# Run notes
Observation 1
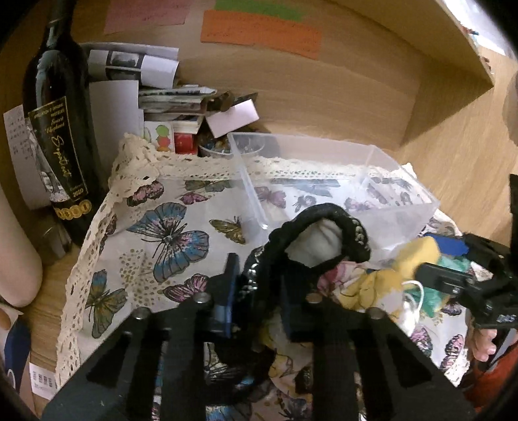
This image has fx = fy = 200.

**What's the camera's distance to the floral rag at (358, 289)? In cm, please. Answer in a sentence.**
It's roughly 9.7 centimetres from the lens.

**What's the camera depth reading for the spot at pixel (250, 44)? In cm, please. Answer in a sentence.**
It's roughly 25.3 centimetres from the lens.

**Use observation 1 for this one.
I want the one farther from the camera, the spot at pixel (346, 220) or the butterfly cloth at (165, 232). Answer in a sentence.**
The butterfly cloth at (165, 232) is the more distant one.

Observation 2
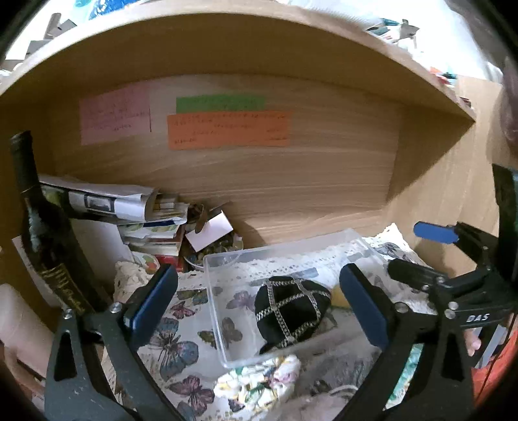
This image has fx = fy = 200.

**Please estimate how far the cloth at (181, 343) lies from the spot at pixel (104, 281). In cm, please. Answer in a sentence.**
They're about 15.5 centimetres apart.

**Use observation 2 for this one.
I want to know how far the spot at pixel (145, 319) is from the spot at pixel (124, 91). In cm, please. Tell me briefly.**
33.6 centimetres or so.

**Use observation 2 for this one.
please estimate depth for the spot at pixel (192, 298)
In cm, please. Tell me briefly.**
Somewhere near 27.1 centimetres.

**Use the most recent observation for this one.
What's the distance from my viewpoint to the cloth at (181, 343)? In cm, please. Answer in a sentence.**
The depth is 20.2 centimetres.

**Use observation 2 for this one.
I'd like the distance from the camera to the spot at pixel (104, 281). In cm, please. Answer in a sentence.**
That's 22.6 centimetres.

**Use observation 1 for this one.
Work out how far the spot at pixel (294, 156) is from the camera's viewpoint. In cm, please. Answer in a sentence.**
I'd say 30.4 centimetres.

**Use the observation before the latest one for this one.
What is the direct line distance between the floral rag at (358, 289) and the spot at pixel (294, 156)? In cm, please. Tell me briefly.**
24.3 centimetres or so.

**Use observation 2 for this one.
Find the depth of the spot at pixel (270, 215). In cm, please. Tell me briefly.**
Roughly 40.8 centimetres.

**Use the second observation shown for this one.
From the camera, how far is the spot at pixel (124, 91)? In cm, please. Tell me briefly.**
Around 22.7 centimetres.

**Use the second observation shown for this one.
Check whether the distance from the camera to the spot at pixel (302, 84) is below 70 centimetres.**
Yes

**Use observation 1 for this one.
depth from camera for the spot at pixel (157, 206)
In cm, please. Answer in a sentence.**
I'd estimate 20.6 centimetres.

